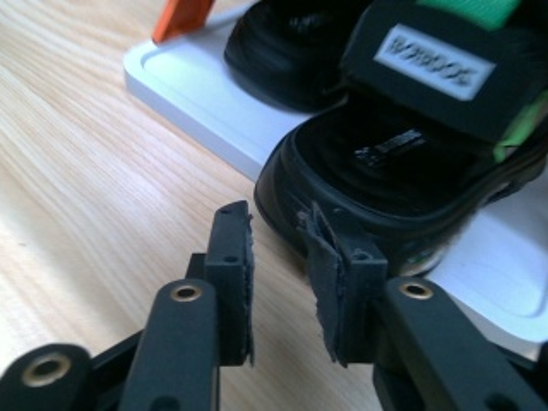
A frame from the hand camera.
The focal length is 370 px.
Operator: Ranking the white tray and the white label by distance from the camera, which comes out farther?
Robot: the white tray
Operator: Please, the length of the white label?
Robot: 1.1 in
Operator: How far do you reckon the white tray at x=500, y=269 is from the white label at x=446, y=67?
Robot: 3.9 in
